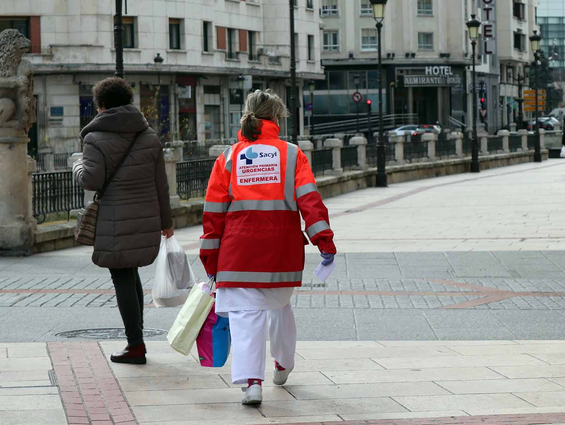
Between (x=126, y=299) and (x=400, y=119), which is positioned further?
(x=400, y=119)

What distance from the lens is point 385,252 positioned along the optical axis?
44.3 feet

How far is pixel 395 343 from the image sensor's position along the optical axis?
7.75 m

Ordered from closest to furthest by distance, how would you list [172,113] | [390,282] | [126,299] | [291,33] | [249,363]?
[249,363], [126,299], [390,282], [291,33], [172,113]

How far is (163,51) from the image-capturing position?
48.8m

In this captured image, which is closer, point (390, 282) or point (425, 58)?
point (390, 282)

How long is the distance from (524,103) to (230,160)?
5125 centimetres

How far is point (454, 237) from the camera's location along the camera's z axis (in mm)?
15347

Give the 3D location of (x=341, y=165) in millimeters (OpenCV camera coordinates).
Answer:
(1580, -1247, 28981)

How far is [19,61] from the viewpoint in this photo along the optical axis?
44.1 feet

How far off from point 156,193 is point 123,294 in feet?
2.28

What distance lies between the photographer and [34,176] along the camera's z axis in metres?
14.3

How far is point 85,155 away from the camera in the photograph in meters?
6.74

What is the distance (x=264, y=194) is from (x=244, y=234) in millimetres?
248

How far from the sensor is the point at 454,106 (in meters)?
76.3

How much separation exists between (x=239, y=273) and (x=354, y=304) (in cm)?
383

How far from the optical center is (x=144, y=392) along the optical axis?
243 inches

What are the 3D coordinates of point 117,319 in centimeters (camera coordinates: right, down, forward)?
(-136, 88, 894)

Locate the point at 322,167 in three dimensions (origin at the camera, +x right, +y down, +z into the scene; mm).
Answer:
(1033, -1149, 27635)

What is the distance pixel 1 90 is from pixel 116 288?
6818 millimetres

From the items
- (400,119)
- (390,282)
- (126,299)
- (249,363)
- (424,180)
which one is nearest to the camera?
(249,363)

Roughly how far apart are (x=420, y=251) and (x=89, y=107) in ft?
116

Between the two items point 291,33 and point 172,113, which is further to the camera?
point 172,113
